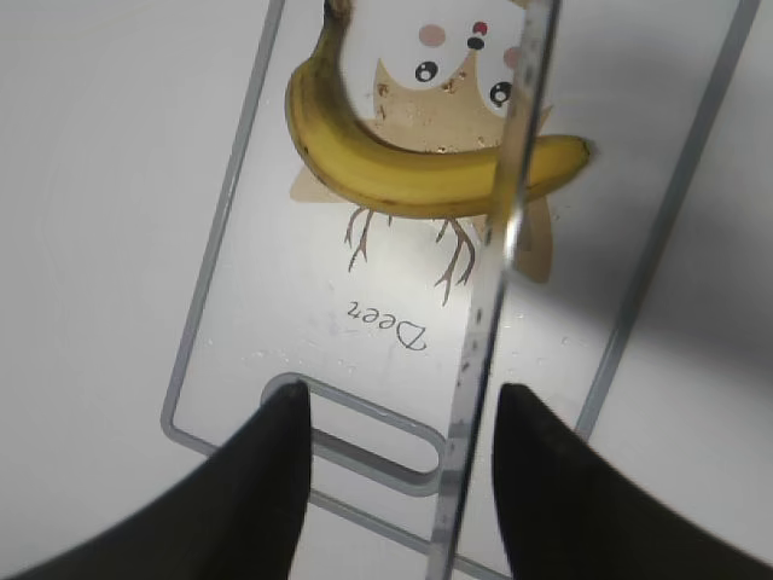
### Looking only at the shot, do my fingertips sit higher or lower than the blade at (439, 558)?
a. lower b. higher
b

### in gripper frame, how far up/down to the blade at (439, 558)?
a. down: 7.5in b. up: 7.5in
a

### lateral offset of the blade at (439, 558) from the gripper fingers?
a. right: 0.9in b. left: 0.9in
a

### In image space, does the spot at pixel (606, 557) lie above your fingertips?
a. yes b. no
b

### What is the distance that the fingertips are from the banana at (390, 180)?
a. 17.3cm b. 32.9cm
a

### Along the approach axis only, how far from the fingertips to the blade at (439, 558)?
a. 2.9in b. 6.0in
b

